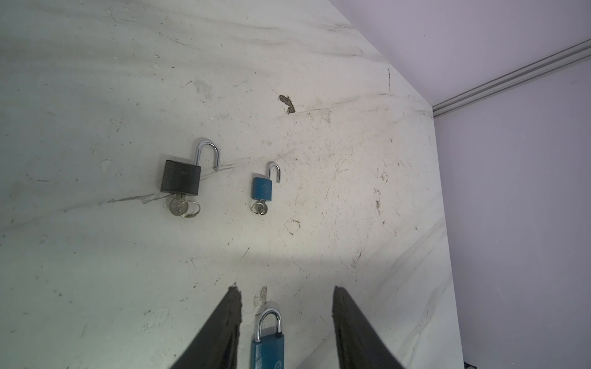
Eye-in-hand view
### Is the black padlock near (181, 176) leftward or rightward of the gripper?
left

### Gripper needs to go left or right to reach the silver shackle near (269, 310)?
left

### How far ahead, along the approach direction, is the black padlock near (181, 176) from the gripper fingers?
12.1 centimetres

### how far ahead along the gripper direction is the silver shackle near (269, 310)
8.7 centimetres

### Where's the small blue padlock near (269, 345) relative to the claw, left or right?
left

### Measured only along the gripper's pointing direction, how far away from the fingertips is the small blue padlock near (269, 345)?
6.2 centimetres

